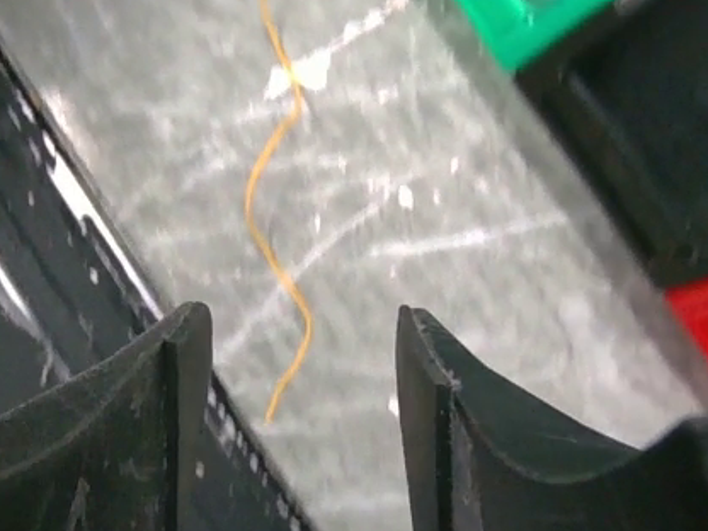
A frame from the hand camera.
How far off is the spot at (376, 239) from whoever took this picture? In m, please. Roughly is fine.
Approx. 0.38 m

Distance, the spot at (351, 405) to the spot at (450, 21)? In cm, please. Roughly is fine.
Approx. 20 cm

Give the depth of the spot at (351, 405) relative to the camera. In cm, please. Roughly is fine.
Approx. 39 cm

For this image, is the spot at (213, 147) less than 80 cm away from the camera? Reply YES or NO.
YES

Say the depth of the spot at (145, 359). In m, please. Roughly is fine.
Approx. 0.11 m

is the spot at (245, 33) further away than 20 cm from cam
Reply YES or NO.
YES

